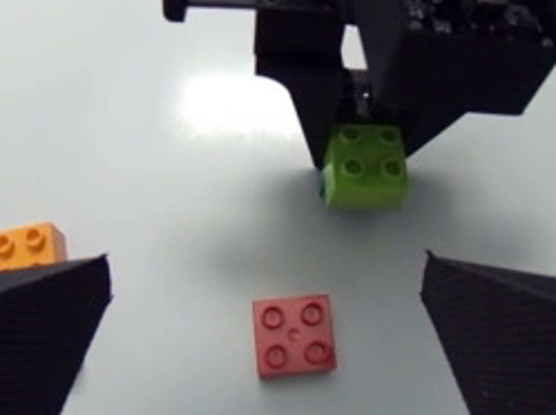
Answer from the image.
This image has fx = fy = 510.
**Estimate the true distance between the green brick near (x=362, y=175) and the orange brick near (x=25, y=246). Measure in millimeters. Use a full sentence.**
From the green brick near (x=362, y=175) to the orange brick near (x=25, y=246) it is 150 millimeters.

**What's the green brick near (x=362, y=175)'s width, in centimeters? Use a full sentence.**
The true width of the green brick near (x=362, y=175) is 3.3 centimeters.

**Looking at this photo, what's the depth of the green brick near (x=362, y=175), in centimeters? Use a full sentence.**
From where the picture was taken, the green brick near (x=362, y=175) is about 20.0 centimeters away.

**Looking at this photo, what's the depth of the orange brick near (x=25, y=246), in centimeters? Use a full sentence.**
Seen from the camera, the orange brick near (x=25, y=246) lies at a depth of 20.7 centimeters.

